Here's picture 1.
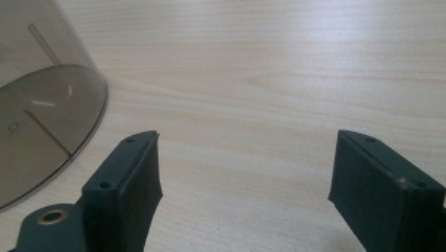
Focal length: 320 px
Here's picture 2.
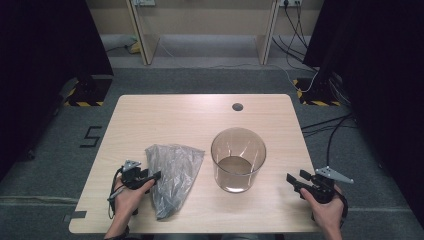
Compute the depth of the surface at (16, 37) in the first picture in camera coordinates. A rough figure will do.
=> 15 cm from the camera.
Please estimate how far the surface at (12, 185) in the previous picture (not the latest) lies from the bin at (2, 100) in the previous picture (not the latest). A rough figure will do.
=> Around 5 cm.
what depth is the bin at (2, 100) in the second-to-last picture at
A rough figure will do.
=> 15 cm, roughly.
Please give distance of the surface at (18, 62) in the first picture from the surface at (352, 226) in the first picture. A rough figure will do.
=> Close to 17 cm.
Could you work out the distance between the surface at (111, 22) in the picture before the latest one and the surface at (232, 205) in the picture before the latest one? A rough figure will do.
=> Somewhere around 24 cm.
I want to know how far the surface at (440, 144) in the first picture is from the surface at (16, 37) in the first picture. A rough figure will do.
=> Roughly 20 cm in a straight line.
